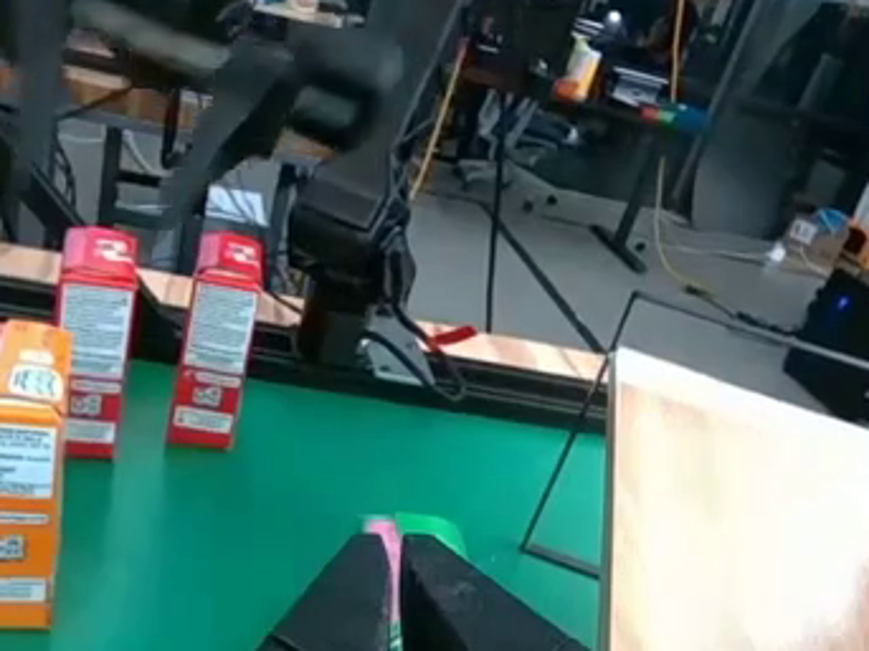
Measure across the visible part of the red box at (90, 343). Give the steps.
Actual size ~ 13.5 cm
Endpoints: (76, 454), (105, 228)
Size in pixels = sqrt((105 - 76)**2 + (454 - 228)**2) = 228 px
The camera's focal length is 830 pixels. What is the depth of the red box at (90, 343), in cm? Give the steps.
Distance from the camera = focal length * actual size / size in pixels = 830 * 13.5 / 228 = 49.1 cm
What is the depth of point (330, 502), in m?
0.528
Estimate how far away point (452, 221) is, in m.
4.311
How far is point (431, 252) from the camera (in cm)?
376.8
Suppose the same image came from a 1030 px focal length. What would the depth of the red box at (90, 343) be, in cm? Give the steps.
Distance from the camera = focal length * actual size / size in pixels = 1030 * 13.5 / 228 = 61.0 cm
